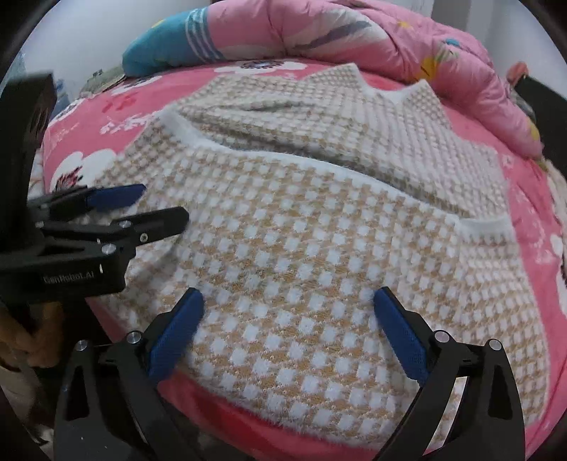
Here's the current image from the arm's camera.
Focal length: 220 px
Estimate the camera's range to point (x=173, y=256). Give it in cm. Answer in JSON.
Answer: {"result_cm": 12.2}
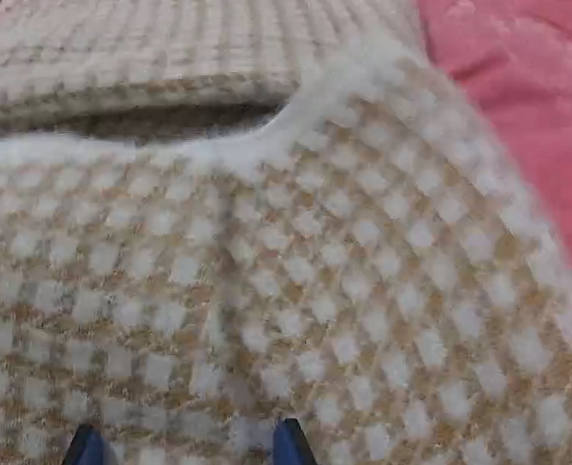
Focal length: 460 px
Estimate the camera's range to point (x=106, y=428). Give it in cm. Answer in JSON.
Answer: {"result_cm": 9.7}
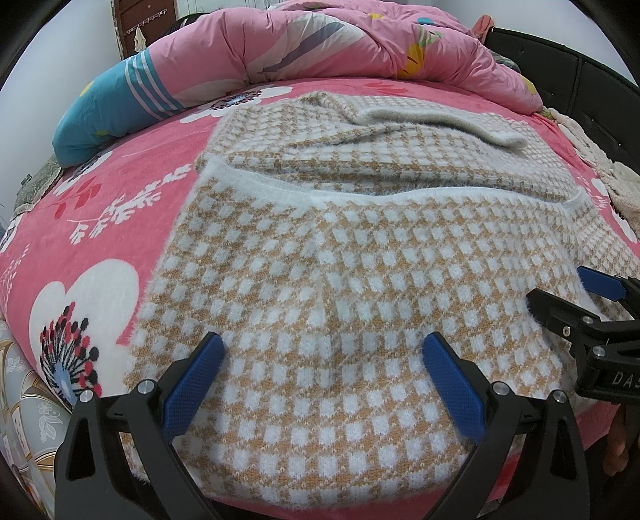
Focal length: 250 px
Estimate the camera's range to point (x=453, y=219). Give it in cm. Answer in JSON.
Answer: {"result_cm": 12.8}
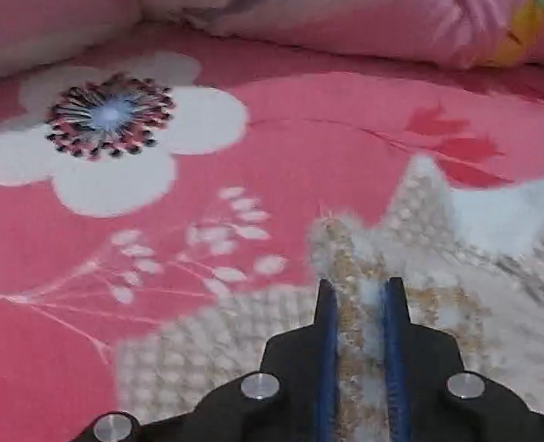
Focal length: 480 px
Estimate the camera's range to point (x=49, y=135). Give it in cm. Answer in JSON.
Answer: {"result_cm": 39.0}
